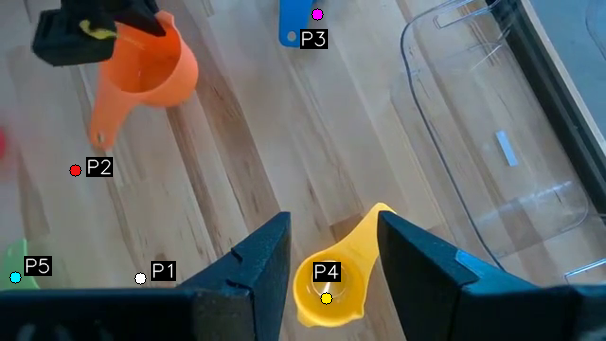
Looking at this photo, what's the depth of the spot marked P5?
0.332 m
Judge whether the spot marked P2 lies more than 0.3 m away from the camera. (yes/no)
yes
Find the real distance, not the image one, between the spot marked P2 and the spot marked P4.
0.339 m
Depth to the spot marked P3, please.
0.375 m
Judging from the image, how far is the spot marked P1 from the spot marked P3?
0.379 m
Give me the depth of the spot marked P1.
0.354 m
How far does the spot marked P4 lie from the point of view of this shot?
0.331 m
